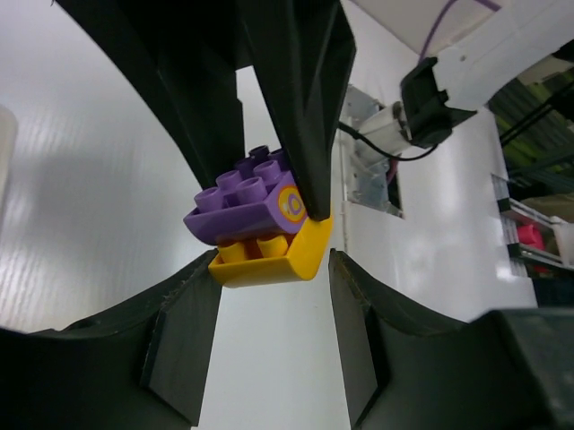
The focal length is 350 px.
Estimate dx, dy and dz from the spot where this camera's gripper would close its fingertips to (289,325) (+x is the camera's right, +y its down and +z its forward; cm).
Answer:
(0.6, 9.7, 21.9)

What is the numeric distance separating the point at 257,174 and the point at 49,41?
292 millimetres

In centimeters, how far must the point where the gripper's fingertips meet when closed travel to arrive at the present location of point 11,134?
18.9

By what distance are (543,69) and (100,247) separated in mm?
5043

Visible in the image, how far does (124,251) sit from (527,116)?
11.056ft

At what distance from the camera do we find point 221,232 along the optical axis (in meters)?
0.114

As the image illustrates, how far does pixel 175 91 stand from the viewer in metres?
0.123

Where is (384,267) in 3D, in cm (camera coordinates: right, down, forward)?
(13.0, 7.2, 48.7)

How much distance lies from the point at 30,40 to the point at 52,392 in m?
0.341

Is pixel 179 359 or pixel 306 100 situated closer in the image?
pixel 179 359

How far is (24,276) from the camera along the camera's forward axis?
0.244 m

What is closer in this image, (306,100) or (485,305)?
(306,100)

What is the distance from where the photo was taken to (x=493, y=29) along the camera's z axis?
33.4cm

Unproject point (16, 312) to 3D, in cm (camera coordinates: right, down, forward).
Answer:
(-18.6, 6.6, 23.6)

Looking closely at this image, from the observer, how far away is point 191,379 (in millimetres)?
106

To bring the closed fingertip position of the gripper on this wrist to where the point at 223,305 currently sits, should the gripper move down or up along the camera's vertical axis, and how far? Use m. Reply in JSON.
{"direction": "down", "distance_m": 0.067}

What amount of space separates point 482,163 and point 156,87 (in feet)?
2.813

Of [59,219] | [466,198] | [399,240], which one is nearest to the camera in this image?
[59,219]

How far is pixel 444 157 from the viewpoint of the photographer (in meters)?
0.699

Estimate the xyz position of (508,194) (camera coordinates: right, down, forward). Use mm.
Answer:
(545, -51, 869)

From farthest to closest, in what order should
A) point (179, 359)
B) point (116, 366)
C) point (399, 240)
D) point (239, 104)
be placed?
1. point (399, 240)
2. point (239, 104)
3. point (179, 359)
4. point (116, 366)

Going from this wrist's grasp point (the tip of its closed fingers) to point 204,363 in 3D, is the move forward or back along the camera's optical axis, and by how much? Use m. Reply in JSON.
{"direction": "back", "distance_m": 0.027}

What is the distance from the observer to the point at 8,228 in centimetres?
24.5

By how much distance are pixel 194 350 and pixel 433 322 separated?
73 mm

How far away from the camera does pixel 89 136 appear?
0.295 metres

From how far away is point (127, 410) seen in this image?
68 millimetres

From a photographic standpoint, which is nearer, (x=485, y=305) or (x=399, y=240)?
(x=399, y=240)
